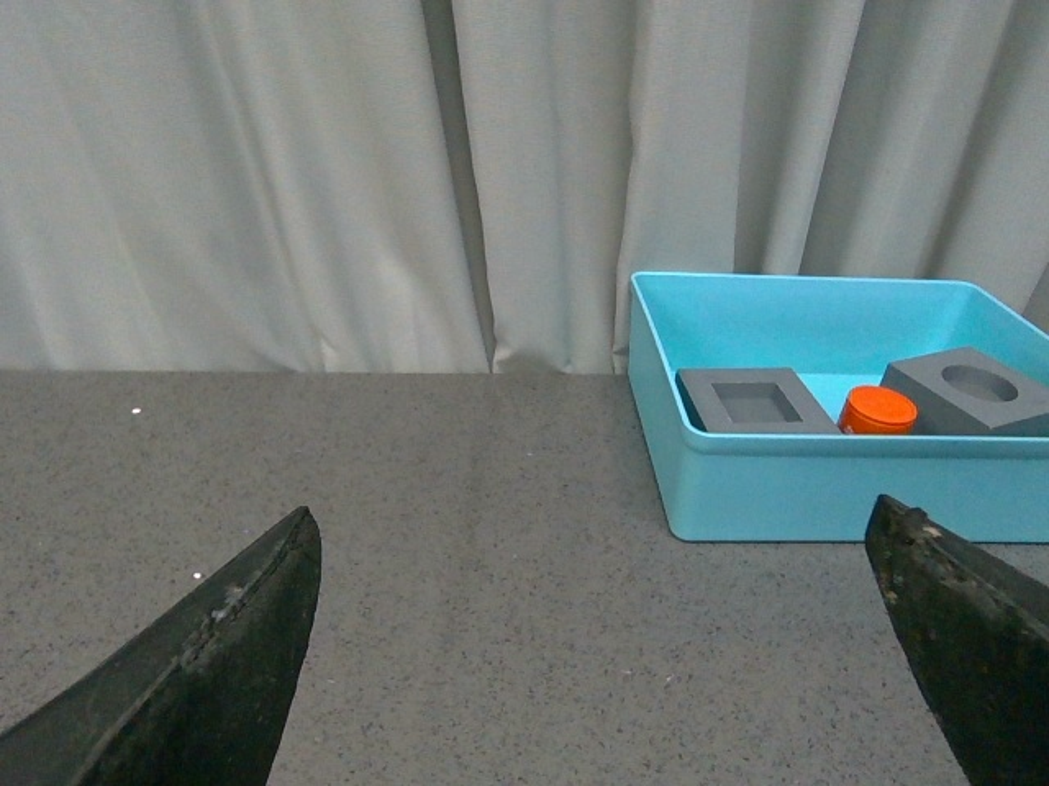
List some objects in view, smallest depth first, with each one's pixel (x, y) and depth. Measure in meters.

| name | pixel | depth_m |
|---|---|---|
| blue plastic bin | [676, 516] | 0.450 |
| gray block with hole | [717, 400] | 0.454 |
| gray block with hole | [956, 392] | 0.475 |
| orange cylinder | [867, 408] | 0.476 |
| gray curtain | [399, 185] | 0.532 |

